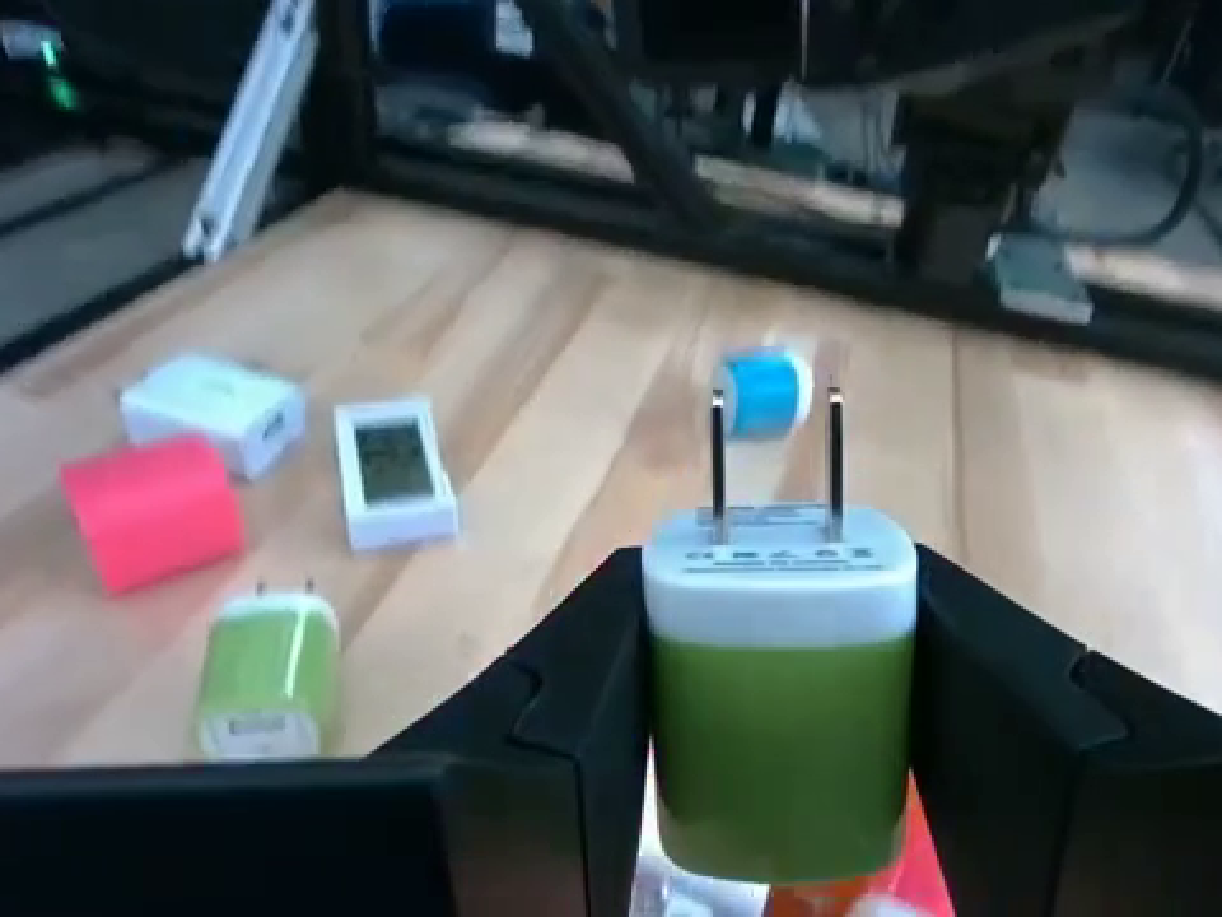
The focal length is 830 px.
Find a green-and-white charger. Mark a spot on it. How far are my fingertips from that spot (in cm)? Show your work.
Where the fingertips would meet: pixel (789, 591), depth: about 10.9 cm
Green-and-white charger: pixel (775, 673), depth: about 8.4 cm
Ahead = object depth - fingertip depth = 8.4 - 10.9 = -2.5 cm
Right of the fingertips: about -0.4 cm
Down from the fingertips: about 0.4 cm
Distance = sqrt(ahead^2 + right^2 + down^2) = sqrt((-2.5)^2 + (-0.4)^2 + 0.4^2) = 2.6 cm
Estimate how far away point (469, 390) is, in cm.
35.6
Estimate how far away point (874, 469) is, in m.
0.353
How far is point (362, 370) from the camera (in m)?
0.356
